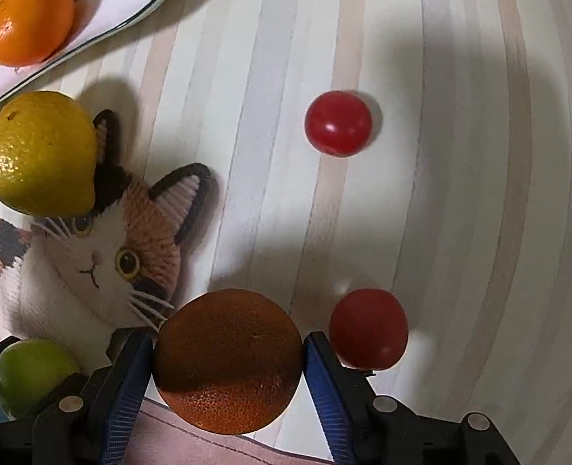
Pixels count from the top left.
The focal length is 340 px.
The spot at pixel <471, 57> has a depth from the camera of 12.4 cm.
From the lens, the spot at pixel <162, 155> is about 15.0 cm away.
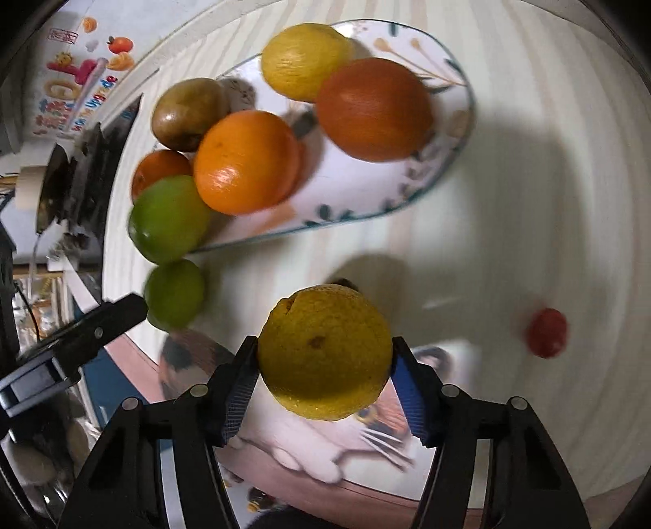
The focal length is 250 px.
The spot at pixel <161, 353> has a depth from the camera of 23.1 cm.
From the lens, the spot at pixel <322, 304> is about 9.5 cm away.
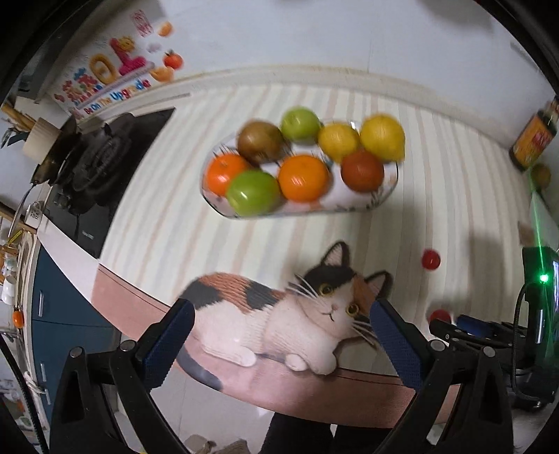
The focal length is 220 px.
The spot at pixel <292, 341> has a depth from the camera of 23.0 cm.
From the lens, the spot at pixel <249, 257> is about 27.1 cm away.
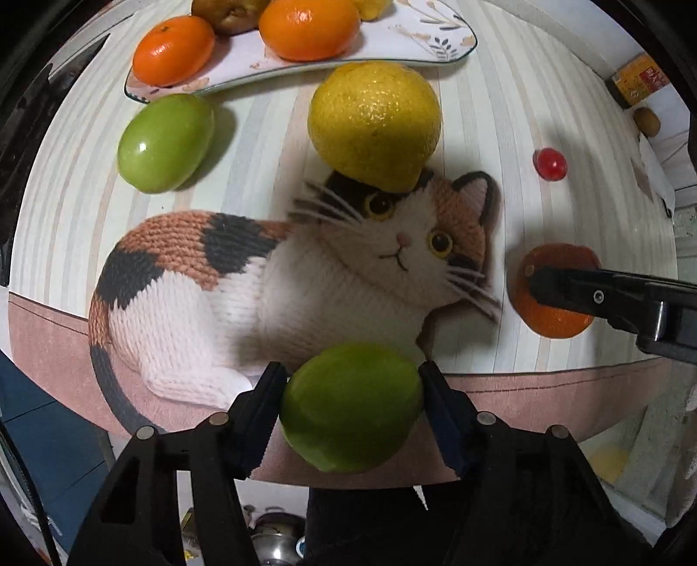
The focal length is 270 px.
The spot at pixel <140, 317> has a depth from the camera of 12.5 cm.
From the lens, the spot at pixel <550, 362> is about 14.7 cm away.
